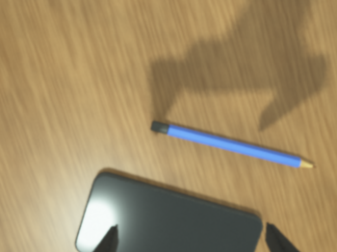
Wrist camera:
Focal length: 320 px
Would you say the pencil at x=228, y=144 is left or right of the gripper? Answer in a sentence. With the gripper as reference, the pencil at x=228, y=144 sits to the right.
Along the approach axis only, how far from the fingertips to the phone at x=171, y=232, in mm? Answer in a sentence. Measured along the approach axis, the fingertips are short of the phone at x=171, y=232 by 78 mm.
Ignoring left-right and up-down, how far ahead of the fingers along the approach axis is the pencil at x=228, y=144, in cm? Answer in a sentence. The forward distance from the fingertips along the gripper's pointing direction to the pencil at x=228, y=144 is 9.0 cm.
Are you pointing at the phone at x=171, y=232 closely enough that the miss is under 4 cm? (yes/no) no
